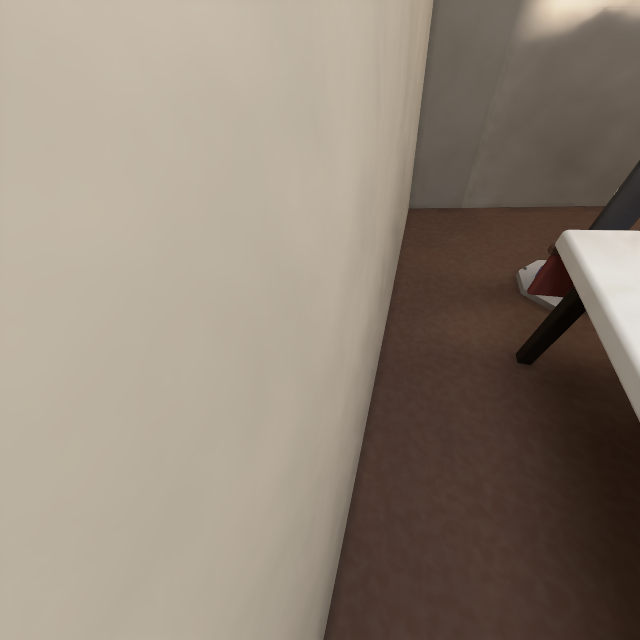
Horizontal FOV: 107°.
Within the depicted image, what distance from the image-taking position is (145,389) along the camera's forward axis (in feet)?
0.333

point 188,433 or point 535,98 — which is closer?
point 188,433

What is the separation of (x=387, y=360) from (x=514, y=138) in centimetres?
226.8

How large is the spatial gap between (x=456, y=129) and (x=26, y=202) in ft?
9.614

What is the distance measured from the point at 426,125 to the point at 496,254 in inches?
52.55

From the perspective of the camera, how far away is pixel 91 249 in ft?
0.255

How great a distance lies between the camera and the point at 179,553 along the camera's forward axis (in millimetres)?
133

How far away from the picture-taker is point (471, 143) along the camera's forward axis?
2128 mm

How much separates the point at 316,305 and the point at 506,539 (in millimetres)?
1315

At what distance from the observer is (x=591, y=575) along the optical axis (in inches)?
32.79

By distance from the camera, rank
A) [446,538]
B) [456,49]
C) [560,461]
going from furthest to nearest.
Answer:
[456,49], [560,461], [446,538]

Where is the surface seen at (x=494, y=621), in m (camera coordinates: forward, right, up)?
(0.804, 0.600, -1.036)

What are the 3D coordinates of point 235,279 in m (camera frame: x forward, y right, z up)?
(0.145, -0.052, 0.025)

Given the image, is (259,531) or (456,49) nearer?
(259,531)

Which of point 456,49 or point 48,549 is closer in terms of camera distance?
point 48,549

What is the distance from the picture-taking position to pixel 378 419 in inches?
50.66

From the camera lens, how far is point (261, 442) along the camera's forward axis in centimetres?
20.5

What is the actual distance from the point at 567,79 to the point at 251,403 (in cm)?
301.5

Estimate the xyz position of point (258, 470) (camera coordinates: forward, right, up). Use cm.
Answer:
(20.7, -5.5, -13.3)

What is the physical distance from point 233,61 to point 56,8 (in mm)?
80

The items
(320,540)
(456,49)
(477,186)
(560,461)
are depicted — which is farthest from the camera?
(477,186)

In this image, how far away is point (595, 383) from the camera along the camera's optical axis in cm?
122.8

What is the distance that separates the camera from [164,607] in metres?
0.129
